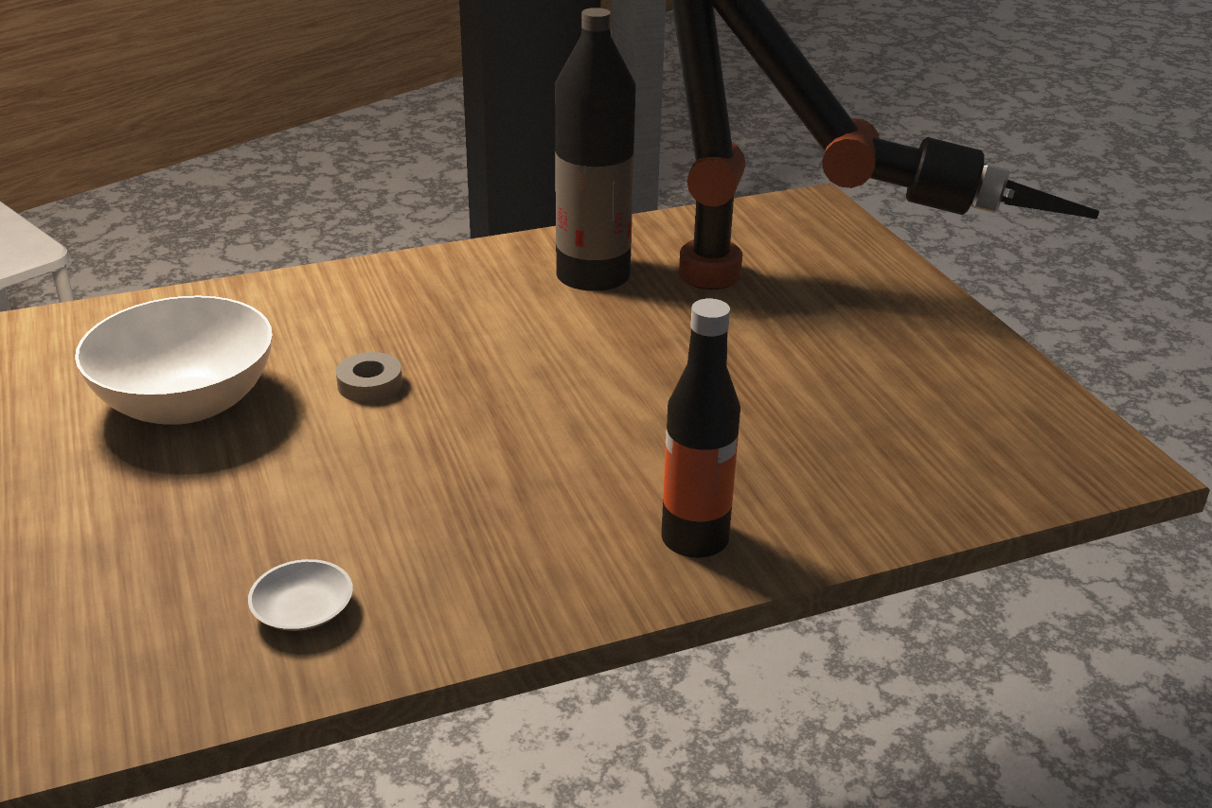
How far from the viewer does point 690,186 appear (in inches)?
58.00

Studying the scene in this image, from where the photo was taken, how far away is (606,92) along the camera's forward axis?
140.0 centimetres

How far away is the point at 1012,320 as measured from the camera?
3.34 meters

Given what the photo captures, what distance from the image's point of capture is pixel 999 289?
3.47 meters

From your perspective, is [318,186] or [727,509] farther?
[318,186]

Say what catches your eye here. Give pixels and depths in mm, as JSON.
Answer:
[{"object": "bowl", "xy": [176, 358], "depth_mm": 1367}, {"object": "bottle", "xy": [594, 160], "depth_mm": 1438}]

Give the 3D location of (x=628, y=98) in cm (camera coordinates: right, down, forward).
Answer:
(2.4, -32.8, 141.8)

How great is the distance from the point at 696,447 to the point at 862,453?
0.857 ft

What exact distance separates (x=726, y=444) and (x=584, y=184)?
48.1 cm

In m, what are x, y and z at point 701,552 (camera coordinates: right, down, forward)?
(0.082, 0.128, 1.136)

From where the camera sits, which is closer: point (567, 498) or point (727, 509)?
point (727, 509)

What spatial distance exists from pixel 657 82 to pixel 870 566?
7.012 ft

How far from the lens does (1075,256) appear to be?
363.0cm

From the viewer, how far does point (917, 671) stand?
231.2 cm

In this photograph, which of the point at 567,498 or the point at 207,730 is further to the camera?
the point at 567,498

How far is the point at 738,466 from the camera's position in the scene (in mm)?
1250

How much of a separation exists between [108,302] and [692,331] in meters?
0.78

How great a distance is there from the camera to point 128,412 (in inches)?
49.06
